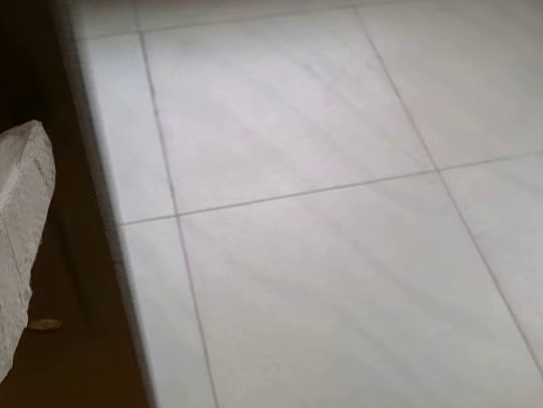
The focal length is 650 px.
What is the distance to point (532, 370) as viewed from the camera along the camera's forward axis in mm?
1259

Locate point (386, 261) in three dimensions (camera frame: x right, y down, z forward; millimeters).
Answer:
(236, 120, 1367)

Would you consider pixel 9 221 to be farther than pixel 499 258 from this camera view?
No

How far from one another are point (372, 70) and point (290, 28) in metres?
0.26

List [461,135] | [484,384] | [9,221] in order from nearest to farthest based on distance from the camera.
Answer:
[9,221], [484,384], [461,135]

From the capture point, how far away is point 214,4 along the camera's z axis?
1.78 metres

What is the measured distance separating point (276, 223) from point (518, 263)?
515 mm

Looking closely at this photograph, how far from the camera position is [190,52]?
5.473 feet

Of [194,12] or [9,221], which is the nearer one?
[9,221]

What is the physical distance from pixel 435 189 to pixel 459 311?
298 mm

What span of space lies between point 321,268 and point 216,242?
0.732 ft

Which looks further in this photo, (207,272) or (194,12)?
(194,12)

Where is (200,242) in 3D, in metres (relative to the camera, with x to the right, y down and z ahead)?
(-0.150, 0.081, 1.354)

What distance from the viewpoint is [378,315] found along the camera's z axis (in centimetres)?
129.6

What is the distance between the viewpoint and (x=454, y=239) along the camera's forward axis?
4.628ft

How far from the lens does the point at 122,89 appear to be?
1.58 metres

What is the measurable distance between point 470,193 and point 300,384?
599mm

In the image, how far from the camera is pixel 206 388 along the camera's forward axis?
3.883 ft

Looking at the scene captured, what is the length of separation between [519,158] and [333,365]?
27.74 inches

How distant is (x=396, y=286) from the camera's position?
1.33 metres

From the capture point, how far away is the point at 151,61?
163.8 centimetres

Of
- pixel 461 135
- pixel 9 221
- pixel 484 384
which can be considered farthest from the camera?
pixel 461 135

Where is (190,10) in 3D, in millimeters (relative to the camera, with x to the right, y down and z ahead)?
(-224, -526, 1758)
